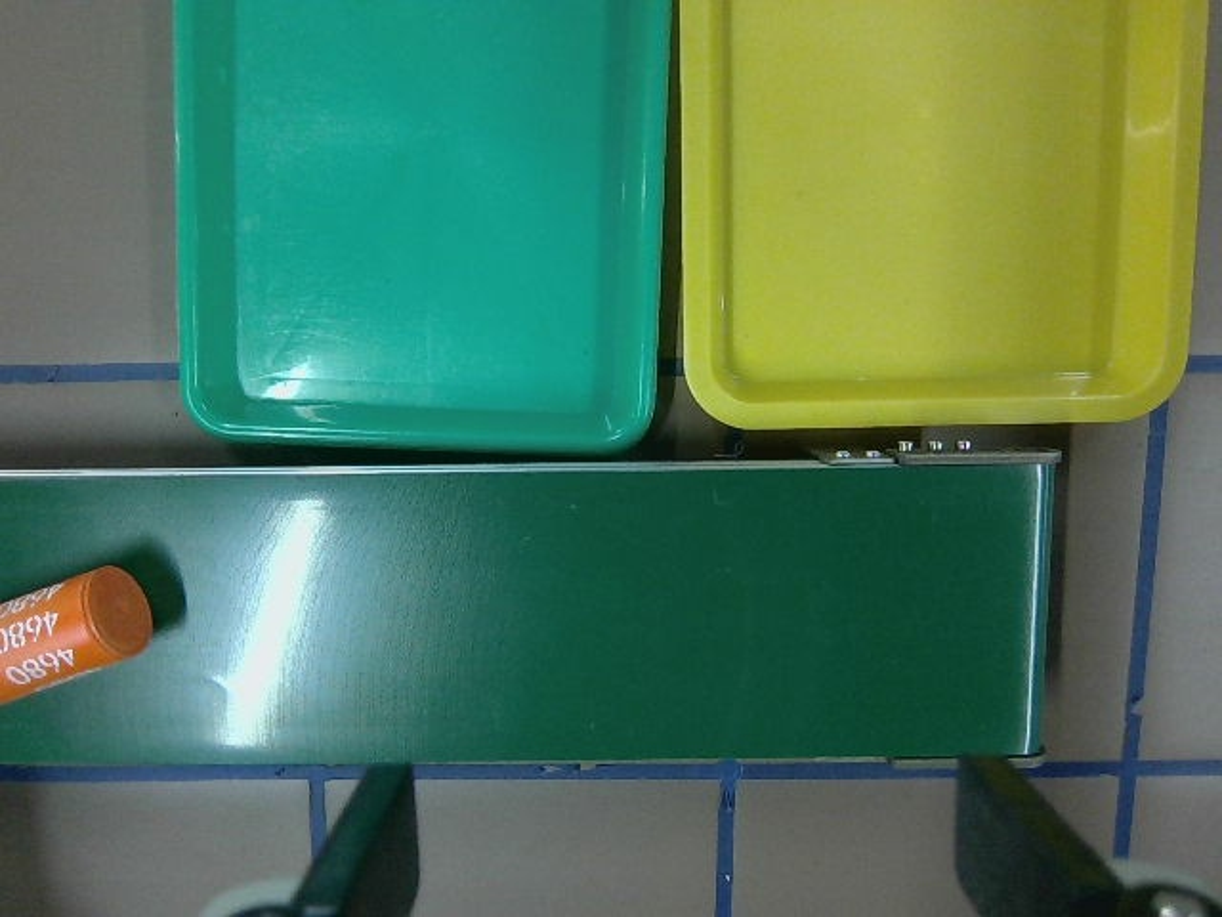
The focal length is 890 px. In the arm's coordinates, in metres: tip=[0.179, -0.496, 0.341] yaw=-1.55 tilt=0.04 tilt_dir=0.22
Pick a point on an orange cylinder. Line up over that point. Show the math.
Orange cylinder: at (79, 625)
Going straight down, the gripper lands at: (646, 537)
Offset right in the picture ≈ -0.267 m
Offset up in the picture ≈ -0.031 m
Picture right, in the arm's axes = (cos(yaw), sin(yaw)) = (cos(-1.55), sin(-1.55)) = (0.021, -1.000)
Picture up, in the arm's axes = (-sin(yaw), cos(yaw)) = (1.000, 0.021)
Move = offset right × picture right + offset up × picture up = -0.267 × (0.021, -1.000) + (-0.031) × (1.000, 0.021) = (-0.037, 0.266) m
Target = tip + move = (0.179, -0.496) + (-0.037, 0.266) = (0.142, -0.230) m
Distance to move = √((-0.037)² + 0.266²) = 0.269 m
Lined up before moving (within 0.02 m)? 0.269 ≥ 0.02, so no
